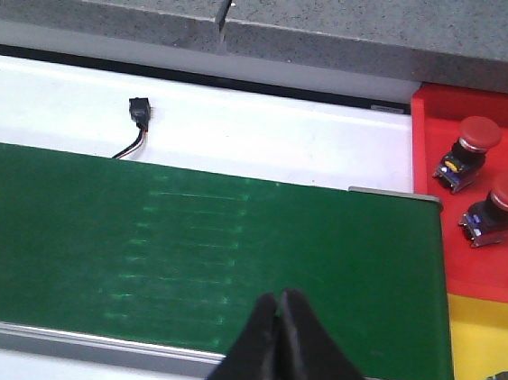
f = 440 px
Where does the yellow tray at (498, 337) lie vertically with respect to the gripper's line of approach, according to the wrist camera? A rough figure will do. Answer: Down 163 mm
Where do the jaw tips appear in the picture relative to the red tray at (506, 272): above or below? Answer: Below
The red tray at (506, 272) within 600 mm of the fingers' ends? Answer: Yes
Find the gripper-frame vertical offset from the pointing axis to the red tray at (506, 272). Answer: Down 129 mm
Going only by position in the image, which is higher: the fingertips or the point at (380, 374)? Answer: The fingertips
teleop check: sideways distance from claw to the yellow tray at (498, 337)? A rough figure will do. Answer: Right 180 mm
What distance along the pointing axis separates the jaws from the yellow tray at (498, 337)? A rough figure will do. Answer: 215 mm
